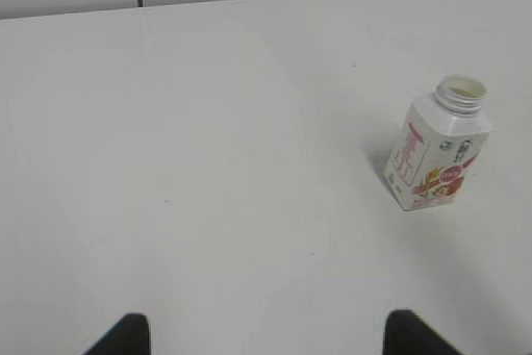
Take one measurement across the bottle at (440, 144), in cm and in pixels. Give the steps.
Actual span ≈ 5.5 cm
Endpoints: (404, 126), (472, 161)
Apparent span = √((472 − 404)² + (161 − 126)²) = 76 px
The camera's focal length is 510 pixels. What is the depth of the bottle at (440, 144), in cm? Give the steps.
Distance from the camera = focal length × actual span ÷ apparent span = 510 × 5.5 ÷ 76 = 36.9 cm
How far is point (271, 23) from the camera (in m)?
0.578
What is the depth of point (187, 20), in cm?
57.2
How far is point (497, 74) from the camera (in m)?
0.536
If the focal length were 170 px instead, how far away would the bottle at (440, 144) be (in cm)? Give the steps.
Distance from the camera = focal length × actual span ÷ apparent span = 170 × 5.5 ÷ 76 = 12.3 cm
